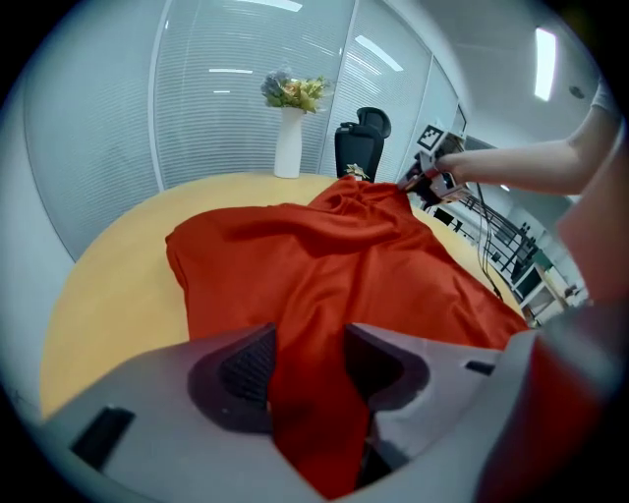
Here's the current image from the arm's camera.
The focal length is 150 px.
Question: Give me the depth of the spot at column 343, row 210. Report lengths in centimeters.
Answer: 23.3 cm, roughly.

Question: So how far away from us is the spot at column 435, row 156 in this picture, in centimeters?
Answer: Somewhere near 21.3 cm.

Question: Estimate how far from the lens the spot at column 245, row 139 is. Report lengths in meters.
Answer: Looks like 0.704 m.

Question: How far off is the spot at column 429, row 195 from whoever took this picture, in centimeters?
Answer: 28.4 cm from the camera.

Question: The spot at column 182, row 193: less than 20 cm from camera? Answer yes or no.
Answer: No

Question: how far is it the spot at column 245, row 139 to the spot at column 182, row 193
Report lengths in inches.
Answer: It comes to 25.9 in.

